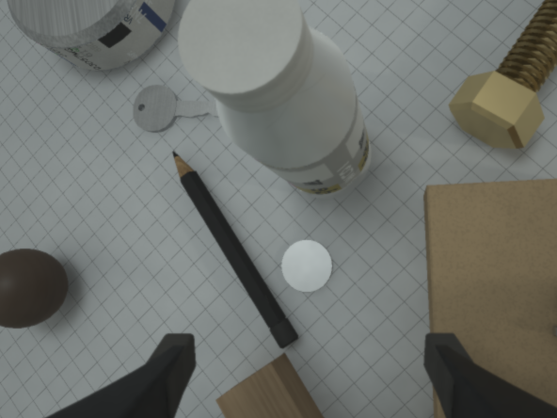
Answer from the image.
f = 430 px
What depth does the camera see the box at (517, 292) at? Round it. 15 cm.
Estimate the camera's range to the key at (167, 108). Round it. 23 cm.
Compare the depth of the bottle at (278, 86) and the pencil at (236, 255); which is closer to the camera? The bottle.
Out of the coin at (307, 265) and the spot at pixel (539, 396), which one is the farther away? The coin at (307, 265).
